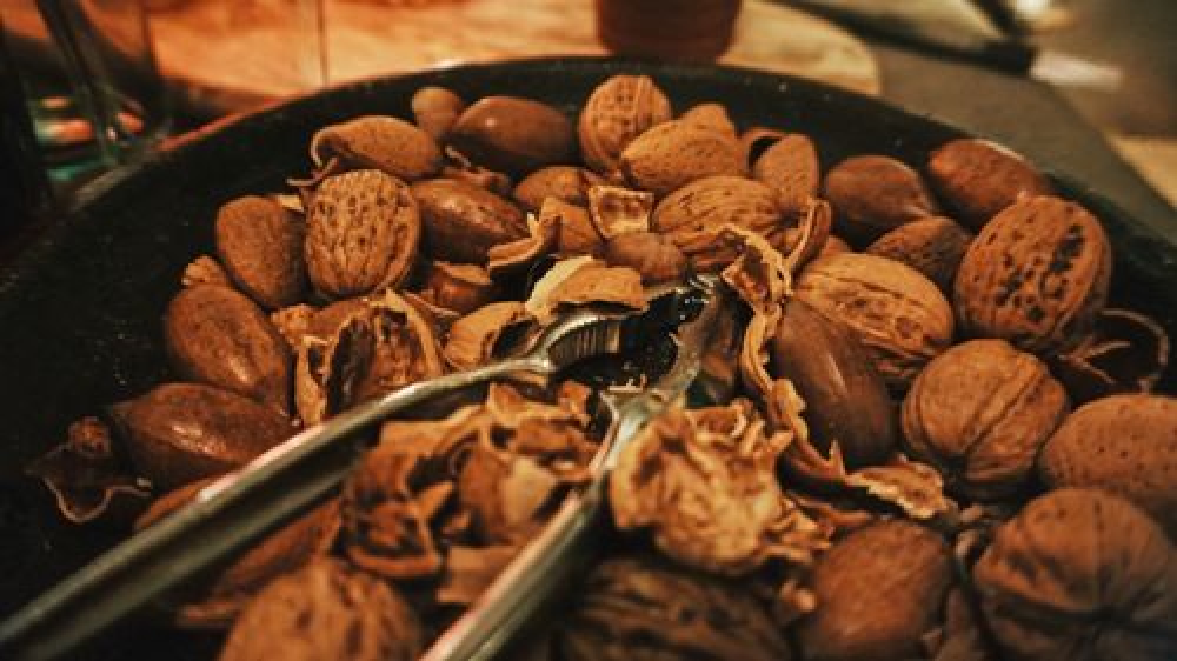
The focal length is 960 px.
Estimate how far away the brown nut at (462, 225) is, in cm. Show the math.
Edges: (421, 219), (525, 219)
Physical size ≈ 2.9 cm
Apparent size = 525 - 421 = 104 px
Distance from the camera = focal length × physical size / apparent size = 960 × 2.9 / 104 = 26.8 cm
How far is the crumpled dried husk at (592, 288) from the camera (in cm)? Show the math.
Edges: (524, 305), (644, 285)
Physical size ≈ 2.9 cm
Apparent size = √((644 - 524)² + (305 - 285)²) = 122 px
Distance from the camera = focal length × physical size / apparent size = 960 × 2.9 / 122 = 22.8 cm
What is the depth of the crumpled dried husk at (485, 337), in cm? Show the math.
Edges: (443, 357), (529, 313)
Physical size ≈ 2.3 cm
Apparent size = √((529 - 443)² + (357 - 313)²) = 97 px
Distance from the camera = focal length × physical size / apparent size = 960 × 2.3 / 97 = 22.8 cm
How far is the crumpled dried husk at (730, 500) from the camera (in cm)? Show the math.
Edges: (616, 527), (822, 527)
Physical size ≈ 3.7 cm
Apparent size = 822 - 616 = 206 px
Distance from the camera = focal length × physical size / apparent size = 960 × 3.7 / 206 = 17.2 cm
